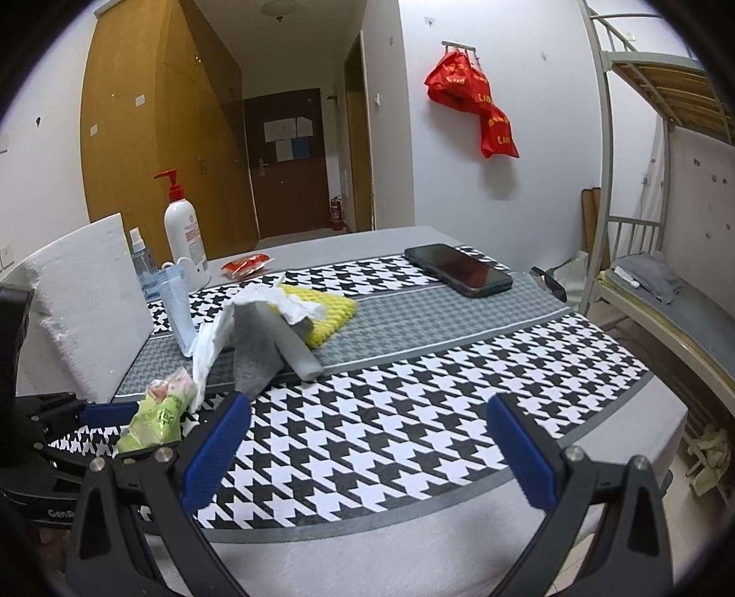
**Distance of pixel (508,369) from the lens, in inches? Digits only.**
8

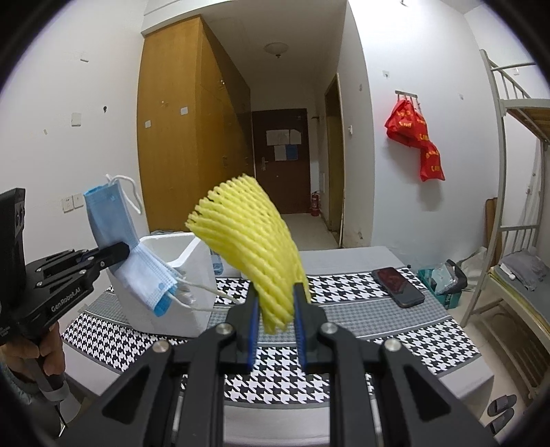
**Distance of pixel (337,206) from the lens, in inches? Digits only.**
114

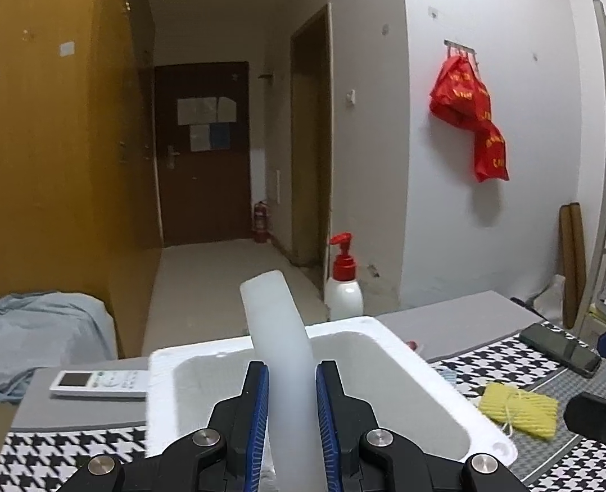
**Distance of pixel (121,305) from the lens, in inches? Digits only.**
57

